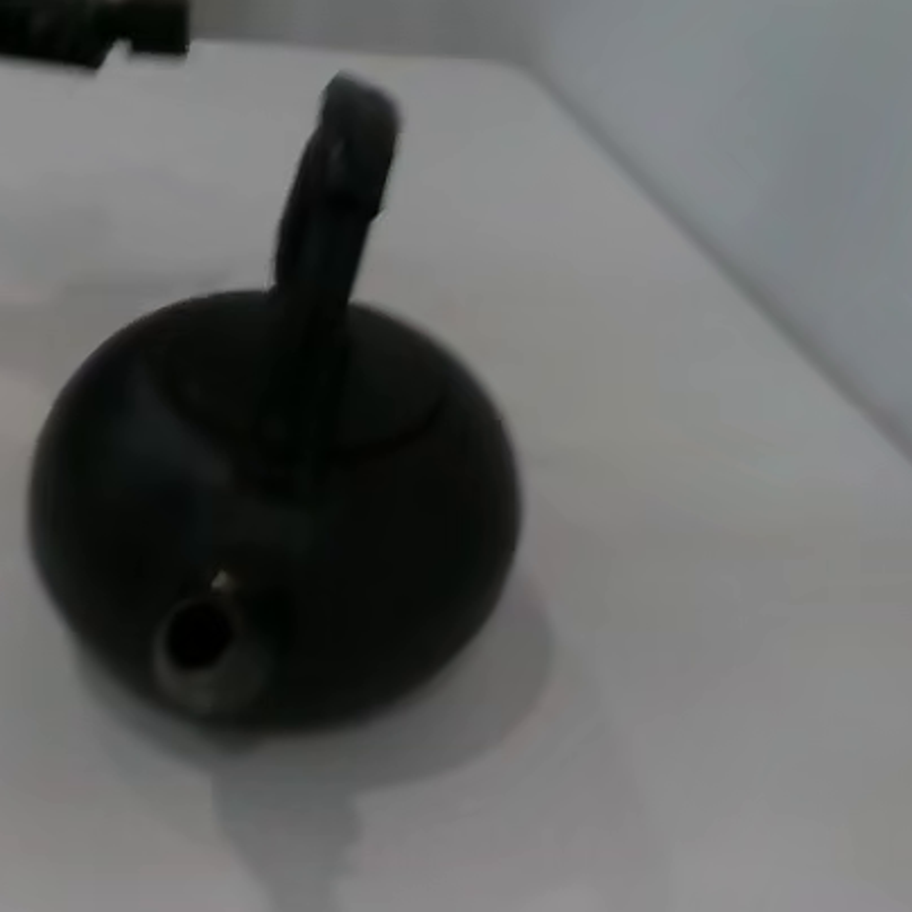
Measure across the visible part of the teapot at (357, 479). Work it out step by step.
Actual span ≈ 11.7 cm
Opposite edges: (163, 309), (496, 601)
Span in the image = √((496 - 163)² + (601 - 309)²) = 443 px
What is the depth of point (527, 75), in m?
0.787
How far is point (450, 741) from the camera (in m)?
0.369
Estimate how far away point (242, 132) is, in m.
0.657
